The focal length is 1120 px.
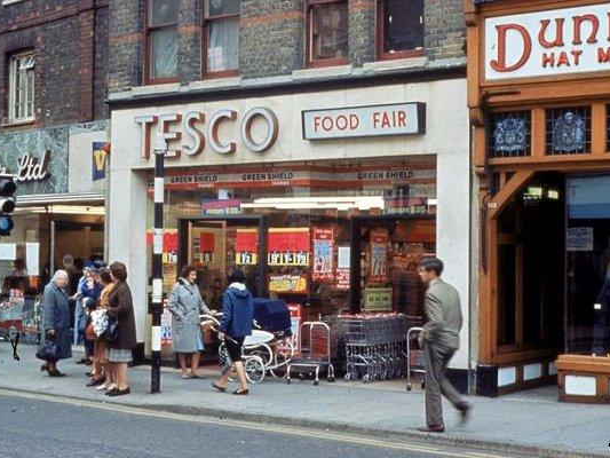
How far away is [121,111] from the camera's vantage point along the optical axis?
19027 millimetres

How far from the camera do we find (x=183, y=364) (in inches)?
671

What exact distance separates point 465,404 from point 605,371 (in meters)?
3.12

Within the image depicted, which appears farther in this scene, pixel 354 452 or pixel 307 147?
pixel 307 147

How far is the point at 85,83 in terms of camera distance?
21.4 metres

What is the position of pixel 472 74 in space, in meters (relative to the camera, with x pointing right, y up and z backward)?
(2.21, 2.04, -14.85)

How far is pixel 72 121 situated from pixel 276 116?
6.07 meters

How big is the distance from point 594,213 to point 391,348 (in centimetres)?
381

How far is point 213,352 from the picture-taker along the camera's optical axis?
62.0ft

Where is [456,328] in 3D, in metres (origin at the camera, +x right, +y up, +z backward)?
(1.60, -1.05, -11.87)

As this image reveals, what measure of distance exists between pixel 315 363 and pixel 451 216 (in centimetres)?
314

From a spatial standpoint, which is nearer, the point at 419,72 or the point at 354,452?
the point at 354,452

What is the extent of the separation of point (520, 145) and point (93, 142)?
9139 mm

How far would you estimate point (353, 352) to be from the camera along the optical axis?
54.6 feet

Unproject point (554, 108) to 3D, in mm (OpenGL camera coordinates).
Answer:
(3221, 1559, -14476)

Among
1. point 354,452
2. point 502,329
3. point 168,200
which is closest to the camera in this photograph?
point 354,452

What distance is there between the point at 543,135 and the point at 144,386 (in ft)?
21.9

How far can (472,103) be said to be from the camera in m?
14.8

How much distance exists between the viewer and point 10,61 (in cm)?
2360

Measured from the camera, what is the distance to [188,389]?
1568 centimetres

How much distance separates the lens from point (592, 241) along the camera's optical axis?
1491 cm

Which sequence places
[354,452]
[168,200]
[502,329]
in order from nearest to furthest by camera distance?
1. [354,452]
2. [502,329]
3. [168,200]

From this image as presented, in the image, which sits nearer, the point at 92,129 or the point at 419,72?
the point at 419,72
